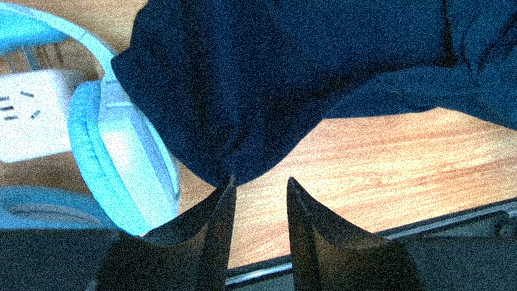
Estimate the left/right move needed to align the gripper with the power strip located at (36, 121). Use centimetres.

15.4 centimetres left.

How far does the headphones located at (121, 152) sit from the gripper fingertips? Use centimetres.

9.0 centimetres.

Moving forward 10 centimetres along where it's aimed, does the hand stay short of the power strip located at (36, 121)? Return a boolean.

False

